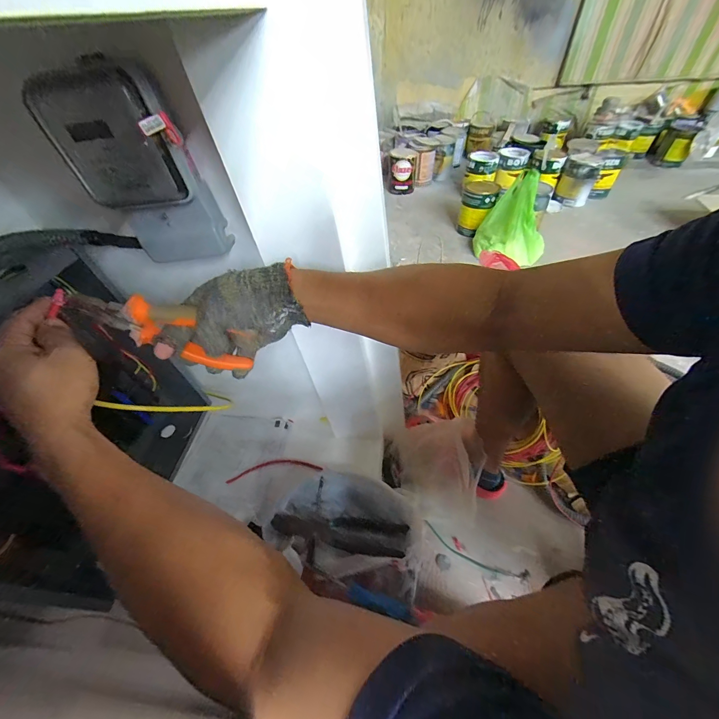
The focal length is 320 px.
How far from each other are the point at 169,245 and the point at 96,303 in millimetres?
150

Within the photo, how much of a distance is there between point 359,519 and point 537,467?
45.2 cm

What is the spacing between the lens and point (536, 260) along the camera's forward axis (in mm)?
1392

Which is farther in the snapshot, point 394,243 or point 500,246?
point 394,243

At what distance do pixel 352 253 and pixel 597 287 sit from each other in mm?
294

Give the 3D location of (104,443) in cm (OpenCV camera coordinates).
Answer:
(-20.9, 6.9, 26.5)

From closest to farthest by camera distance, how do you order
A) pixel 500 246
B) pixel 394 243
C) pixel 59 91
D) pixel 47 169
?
1. pixel 59 91
2. pixel 47 169
3. pixel 500 246
4. pixel 394 243

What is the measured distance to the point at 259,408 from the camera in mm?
771

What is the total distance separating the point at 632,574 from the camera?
19.8 cm

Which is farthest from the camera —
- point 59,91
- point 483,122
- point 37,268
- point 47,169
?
point 483,122

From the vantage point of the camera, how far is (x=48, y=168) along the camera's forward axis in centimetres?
44.5

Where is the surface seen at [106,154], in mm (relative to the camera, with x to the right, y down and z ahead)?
(-264, -214, 337)

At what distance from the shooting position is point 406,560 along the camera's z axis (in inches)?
20.99

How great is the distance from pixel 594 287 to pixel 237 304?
31.4 cm

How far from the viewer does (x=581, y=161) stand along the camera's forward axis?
1800mm

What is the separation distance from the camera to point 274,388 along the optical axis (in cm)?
70.3

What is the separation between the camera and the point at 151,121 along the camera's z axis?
0.309 meters

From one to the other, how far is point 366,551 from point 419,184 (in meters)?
2.084

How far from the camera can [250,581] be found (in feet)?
0.748

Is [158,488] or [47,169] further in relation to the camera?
[47,169]

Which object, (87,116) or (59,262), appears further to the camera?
(59,262)

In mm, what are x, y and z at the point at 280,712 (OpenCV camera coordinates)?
(-42, 190, 174)

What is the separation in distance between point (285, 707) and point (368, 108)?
473 millimetres
